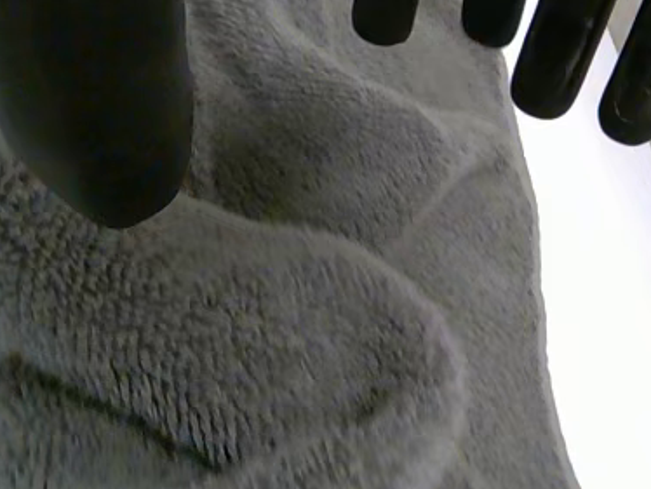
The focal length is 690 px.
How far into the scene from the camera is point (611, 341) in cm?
43.3

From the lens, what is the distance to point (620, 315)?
455 mm

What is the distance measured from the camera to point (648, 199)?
58.6 cm

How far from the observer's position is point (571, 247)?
1.442ft

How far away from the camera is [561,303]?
404mm

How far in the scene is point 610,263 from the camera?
0.47 meters

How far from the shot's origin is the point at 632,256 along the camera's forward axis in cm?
50.8
